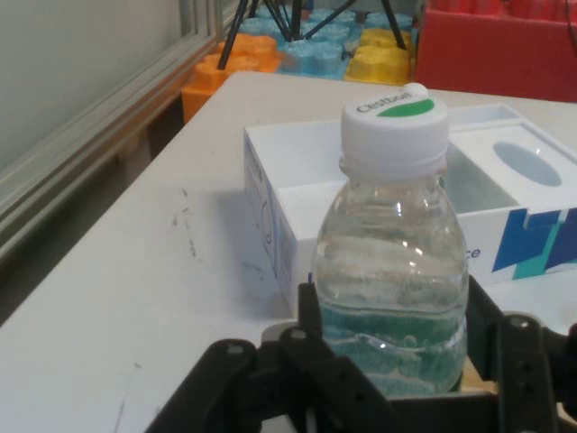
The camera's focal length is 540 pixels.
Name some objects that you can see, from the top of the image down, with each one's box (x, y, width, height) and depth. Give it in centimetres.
1. red plastic box: [415, 0, 162, 102]; 103.5 cm
2. black tripod: [218, 0, 189, 69]; 121.4 cm
3. blue plastic block: [308, 9, 48, 22]; 140.0 cm
4. blue plastic block: [364, 13, 48, 19]; 139.5 cm
5. blue plastic block: [239, 17, 47, 30]; 129.8 cm
6. blue plastic block: [301, 23, 49, 22]; 127.9 cm
7. yellow plastic block: [359, 28, 52, 20]; 126.3 cm
8. orange plastic block: [181, 33, 99, 90]; 115.4 cm
9. blue plastic block: [279, 40, 68, 39]; 114.7 cm
10. yellow plastic block: [344, 45, 66, 40]; 113.3 cm
11. white cardboard box: [245, 105, 332, 209]; 47.7 cm

